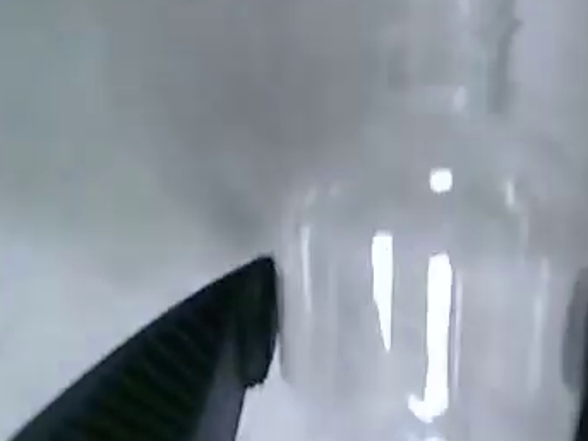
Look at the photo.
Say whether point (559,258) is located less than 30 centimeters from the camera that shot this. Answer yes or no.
yes
